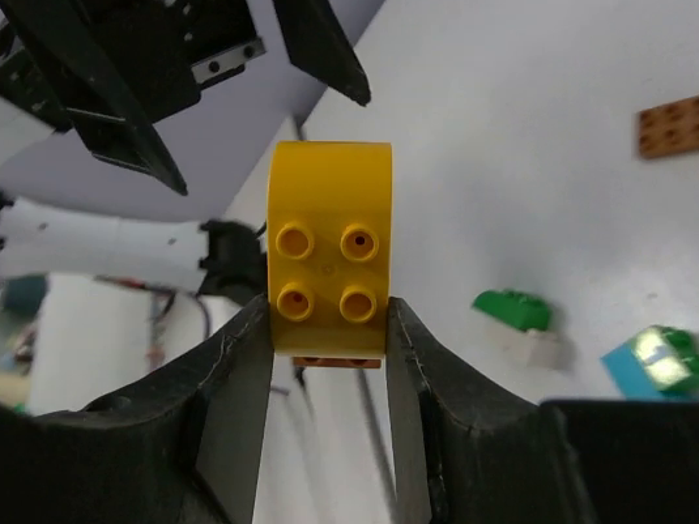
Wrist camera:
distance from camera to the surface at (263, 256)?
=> approx. 59.4cm
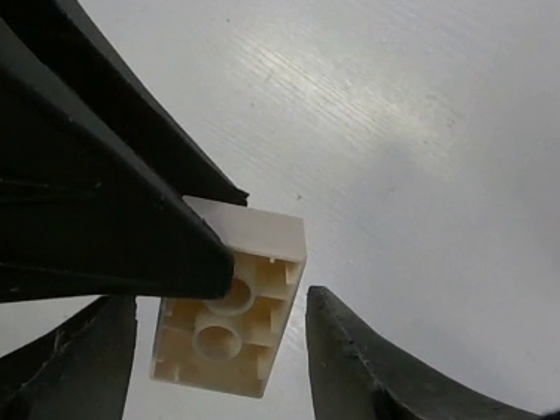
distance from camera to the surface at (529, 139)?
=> approx. 37.5cm
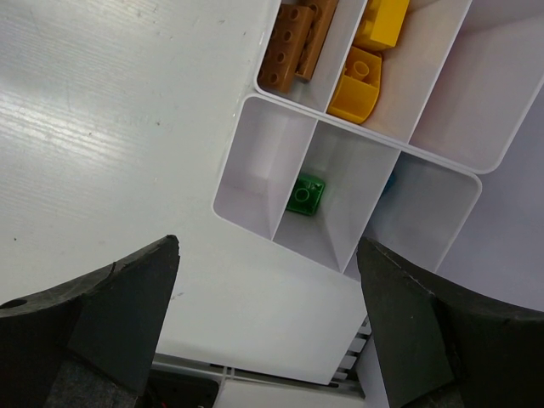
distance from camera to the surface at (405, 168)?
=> approx. 27.3cm
